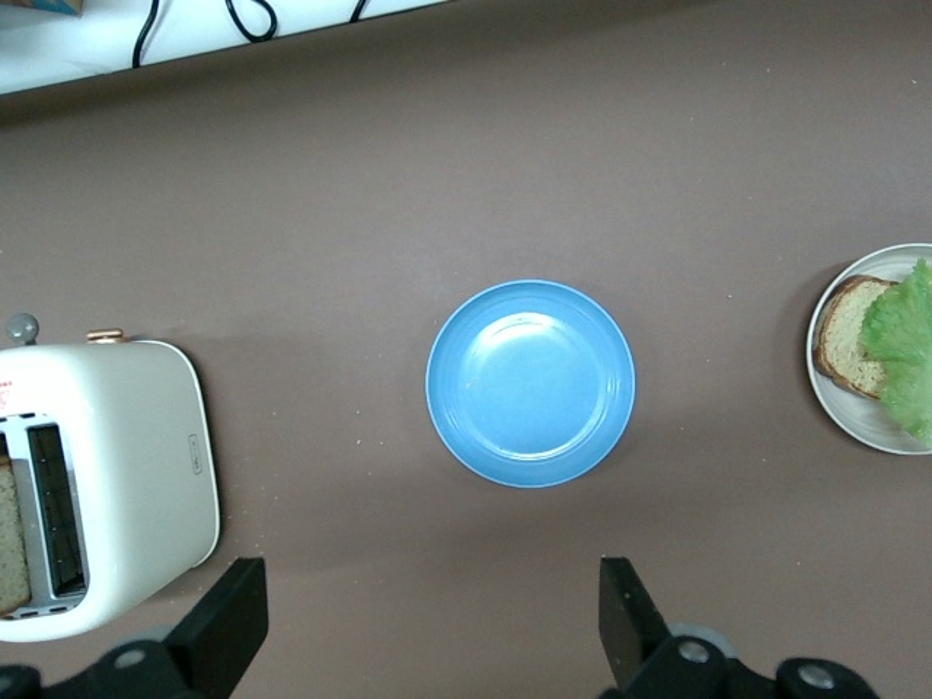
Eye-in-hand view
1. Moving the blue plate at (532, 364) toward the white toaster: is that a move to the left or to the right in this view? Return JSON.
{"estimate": "left"}
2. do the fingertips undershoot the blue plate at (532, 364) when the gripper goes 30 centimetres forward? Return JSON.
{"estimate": true}
